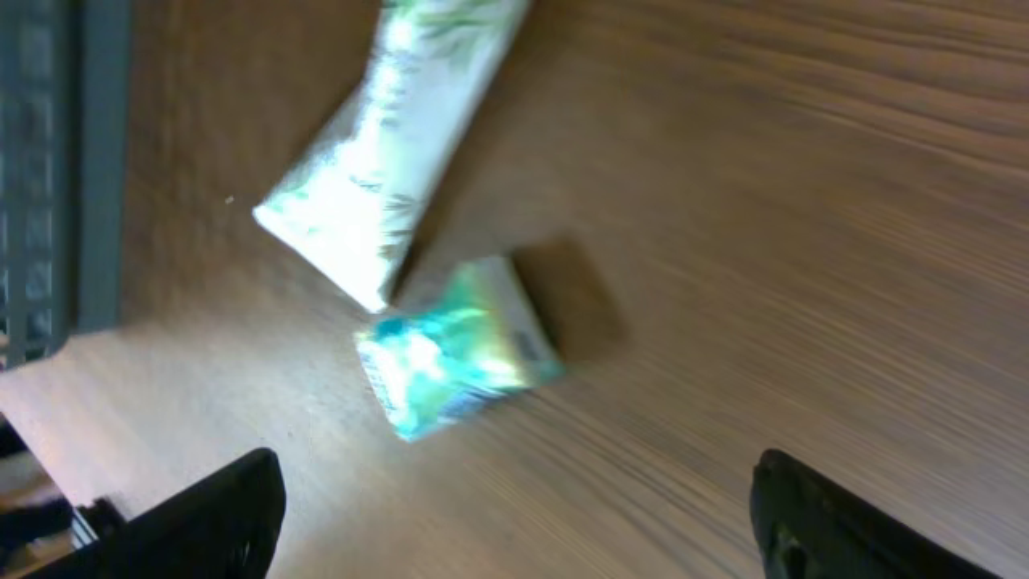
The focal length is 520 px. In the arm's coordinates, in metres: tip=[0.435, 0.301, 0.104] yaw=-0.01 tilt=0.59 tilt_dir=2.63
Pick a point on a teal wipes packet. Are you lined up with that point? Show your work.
Teal wipes packet: pixel (455, 356)
Spot straight below the gripper: (664, 345)
Error right in the picture ≈ -0.066 m
Error up in the picture ≈ -0.006 m
Picture right, in the arm's axes = (cos(yaw), sin(yaw)) = (cos(-0.01), sin(-0.01)) = (1.000, -0.010)
Picture up, in the arm's axes = (-sin(yaw), cos(yaw)) = (0.010, 1.000)
Move = error right * picture right + error up * picture up = -0.066 * (1.000, -0.010) + (-0.006) * (0.010, 1.000) = (-0.066, -0.005) m
New position = tip + move = (0.435, 0.301) + (-0.066, -0.005) = (0.369, 0.296) m
Length of the move = sqrt((-0.066)^2 + (-0.005)^2) = 0.066 m
Lined up (within 0.02 m)? 0.066 >= 0.02, so no
